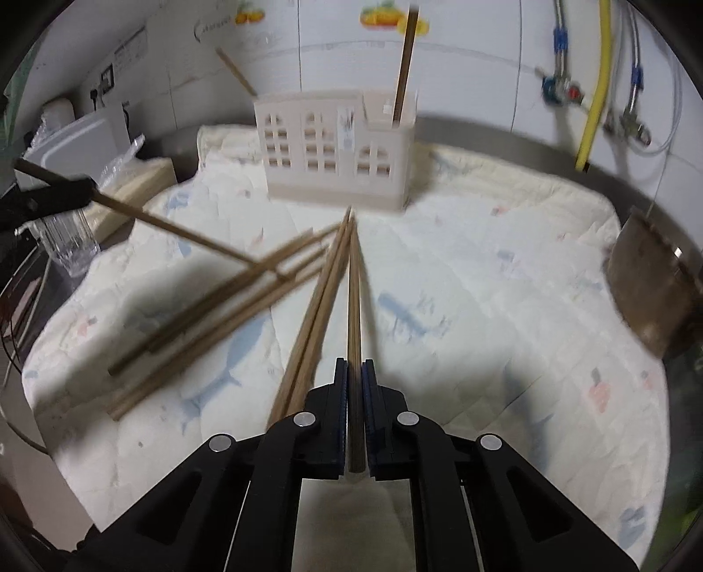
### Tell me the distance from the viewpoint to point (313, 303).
around 195 millimetres

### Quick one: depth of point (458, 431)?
around 132 millimetres

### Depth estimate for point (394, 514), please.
around 101 millimetres

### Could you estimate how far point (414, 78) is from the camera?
around 285 millimetres

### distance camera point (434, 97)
around 297 millimetres

